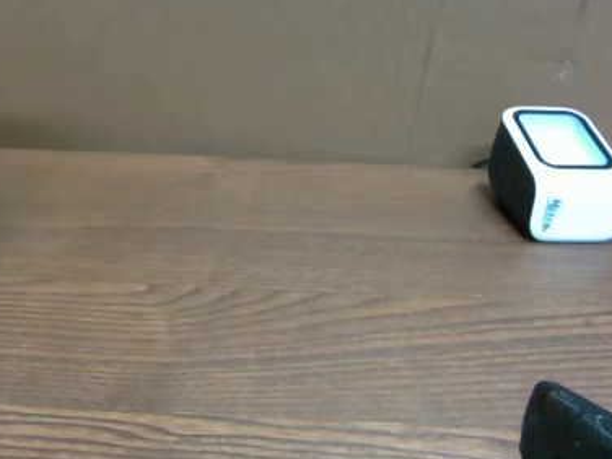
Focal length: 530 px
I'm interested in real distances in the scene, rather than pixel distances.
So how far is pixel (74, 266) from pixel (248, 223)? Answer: 16.1 cm
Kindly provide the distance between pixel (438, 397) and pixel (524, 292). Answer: 14.8 cm
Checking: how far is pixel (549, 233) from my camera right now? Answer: 50.2 cm
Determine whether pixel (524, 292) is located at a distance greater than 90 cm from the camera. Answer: No
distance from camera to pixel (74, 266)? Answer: 40.6 cm
